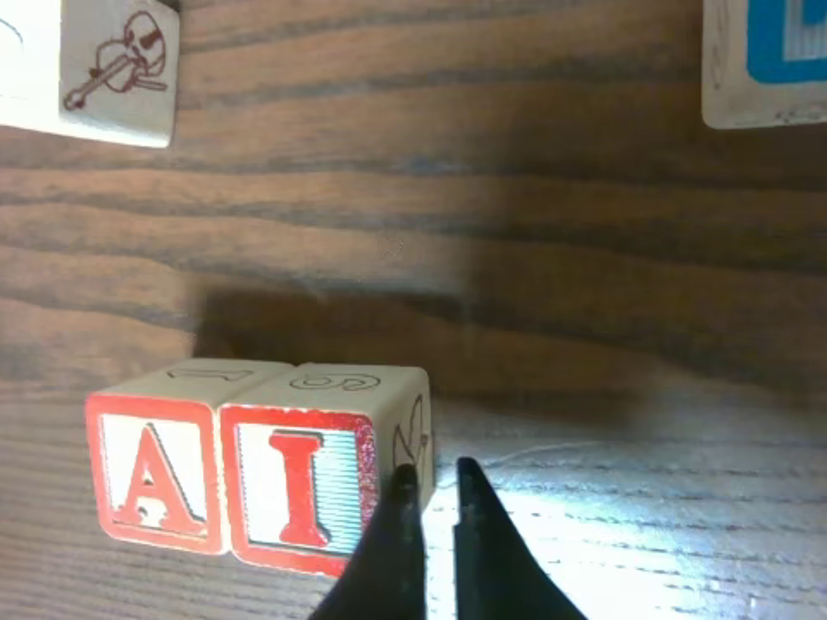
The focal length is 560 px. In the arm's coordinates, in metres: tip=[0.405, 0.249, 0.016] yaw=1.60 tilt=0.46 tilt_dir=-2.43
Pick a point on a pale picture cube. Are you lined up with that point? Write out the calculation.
Pale picture cube: at (50, 66)
Spot straight below the gripper: (454, 465)
Gap right in the picture ≈ -0.065 m
Gap up in the picture ≈ 0.077 m
Picture right, in the arm's axes = (cos(yaw), sin(yaw)) = (cos(1.60), sin(1.60)) = (-0.029, 1.000)
Picture up, in the arm's axes = (-sin(yaw), cos(yaw)) = (-1.000, -0.029)
Move = gap right * picture right + gap up * picture up = -0.065 * (-0.029, 1.000) + 0.077 * (-1.000, -0.029) = (-0.075, -0.067) m
Goal = tip + move = (0.405, 0.249) + (-0.075, -0.067) = (0.330, 0.182) m
Distance to move = sqrt((-0.075)^2 + (-0.067)^2) = 0.101 m
Lined up (within 0.02 m)? 0.101 >= 0.02, so no
